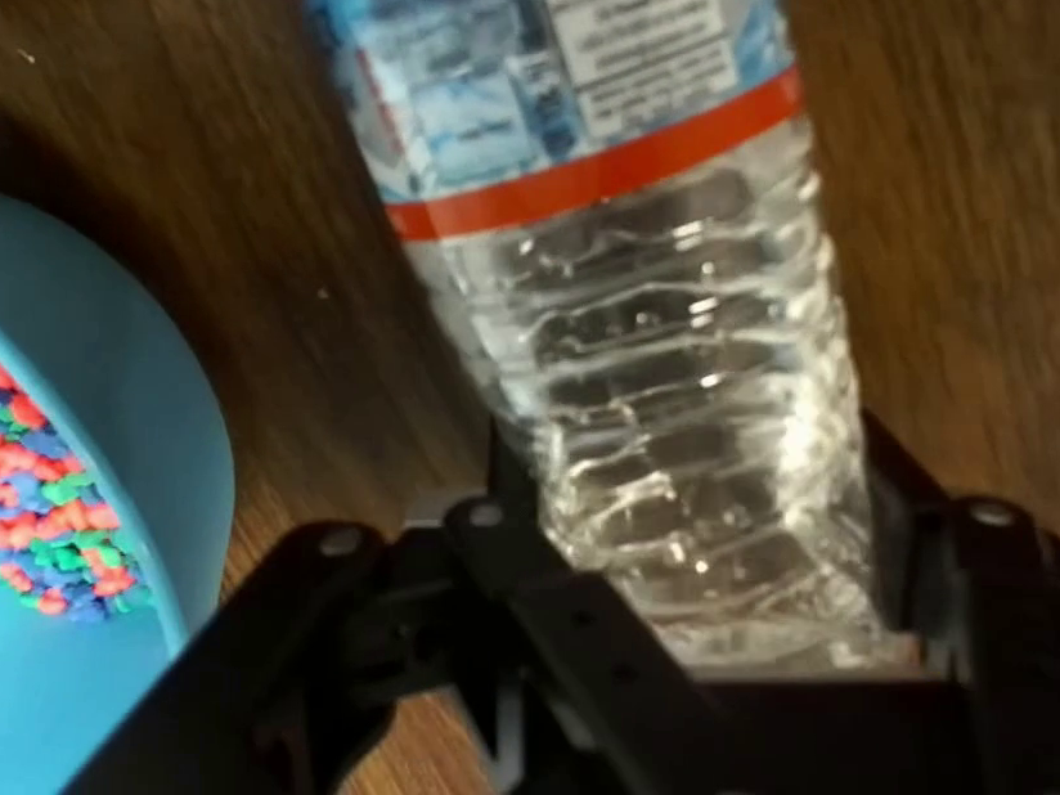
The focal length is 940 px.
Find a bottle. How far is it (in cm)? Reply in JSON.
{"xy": [573, 144], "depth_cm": 11.2}
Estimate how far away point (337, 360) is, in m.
0.214
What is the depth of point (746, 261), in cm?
12.0
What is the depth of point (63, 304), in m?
0.177
